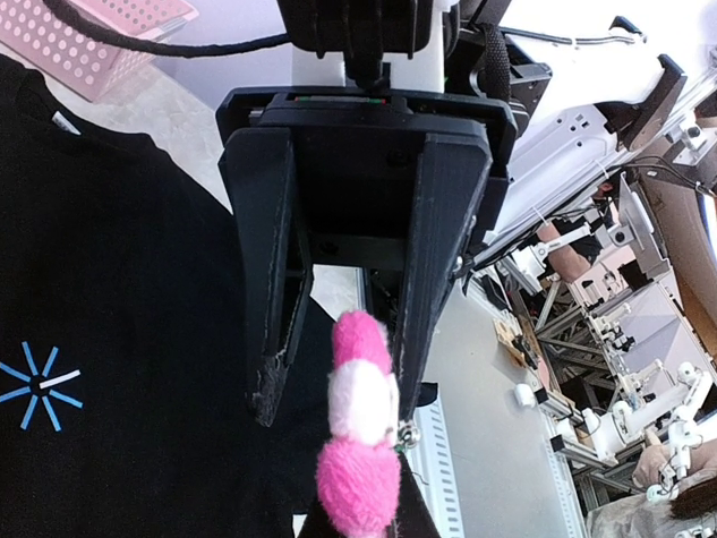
Work out whether the spot at pixel (x=633, y=296) or the spot at pixel (x=102, y=300) is the more distant one. Answer in JSON.
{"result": "spot at pixel (x=633, y=296)"}
Seen from the camera, which is farther off, the spot at pixel (x=202, y=14) or the spot at pixel (x=688, y=383)? Answer in JSON.
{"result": "spot at pixel (x=688, y=383)"}
Straight-line distance, the spot at pixel (x=202, y=14) to the spot at pixel (x=103, y=174), in cm? Roughly is fine. Answer in JSON.
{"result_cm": 32}
Give the depth of the spot at pixel (x=662, y=340) relative to the camera. Measure in cm. Roughly is fine. Answer in JSON.
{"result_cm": 310}
What's the range from the camera to the spot at pixel (x=40, y=90), in cm? Roughly is fine. Answer in JSON.
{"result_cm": 25}
What's the straight distance from the spot at pixel (x=662, y=340) over to the spot at pixel (x=688, y=383), in cm? Roughly is fine. Answer in JSON.
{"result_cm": 334}
